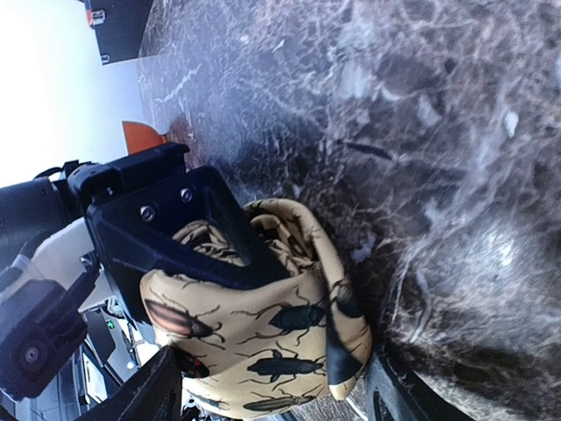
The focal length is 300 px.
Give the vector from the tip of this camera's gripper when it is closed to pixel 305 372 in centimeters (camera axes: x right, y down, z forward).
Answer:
(1.1, 0.5, 0.2)

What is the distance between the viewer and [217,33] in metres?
0.141

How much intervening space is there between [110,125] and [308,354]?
740mm

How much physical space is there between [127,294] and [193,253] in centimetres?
5.6

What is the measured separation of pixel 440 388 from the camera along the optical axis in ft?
0.226

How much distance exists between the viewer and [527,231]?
4.2cm

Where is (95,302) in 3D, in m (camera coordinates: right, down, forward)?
(-0.096, 0.050, 0.139)

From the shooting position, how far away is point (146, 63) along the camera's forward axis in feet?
1.371

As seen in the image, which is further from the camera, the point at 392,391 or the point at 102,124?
the point at 102,124

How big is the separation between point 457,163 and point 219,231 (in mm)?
99

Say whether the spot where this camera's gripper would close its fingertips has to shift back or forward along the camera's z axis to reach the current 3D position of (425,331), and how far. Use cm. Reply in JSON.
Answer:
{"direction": "back", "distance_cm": 2.2}

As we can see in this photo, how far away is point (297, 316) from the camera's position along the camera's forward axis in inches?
3.53

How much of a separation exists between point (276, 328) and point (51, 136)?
0.765m

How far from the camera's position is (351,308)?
84 mm

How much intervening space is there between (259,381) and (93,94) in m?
0.737

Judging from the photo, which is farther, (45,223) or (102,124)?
(102,124)

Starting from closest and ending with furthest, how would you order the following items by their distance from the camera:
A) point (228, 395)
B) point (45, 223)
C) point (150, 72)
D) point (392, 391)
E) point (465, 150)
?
1. point (465, 150)
2. point (392, 391)
3. point (228, 395)
4. point (45, 223)
5. point (150, 72)

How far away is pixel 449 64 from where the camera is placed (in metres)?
0.047

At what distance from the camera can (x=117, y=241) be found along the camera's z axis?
0.364 ft

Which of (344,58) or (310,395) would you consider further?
(310,395)

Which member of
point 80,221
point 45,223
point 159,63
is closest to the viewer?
point 80,221

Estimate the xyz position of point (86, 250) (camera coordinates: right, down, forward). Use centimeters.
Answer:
(-9.7, 2.1, 13.5)

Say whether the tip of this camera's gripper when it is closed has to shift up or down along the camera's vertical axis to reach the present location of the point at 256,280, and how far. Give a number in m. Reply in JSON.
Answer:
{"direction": "up", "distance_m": 0.029}

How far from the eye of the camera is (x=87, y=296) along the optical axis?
12.6 cm

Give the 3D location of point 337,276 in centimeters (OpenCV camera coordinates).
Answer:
(1.9, 1.9, 8.6)

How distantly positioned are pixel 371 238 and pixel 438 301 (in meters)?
0.027

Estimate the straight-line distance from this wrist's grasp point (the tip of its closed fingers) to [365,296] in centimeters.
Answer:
3.9
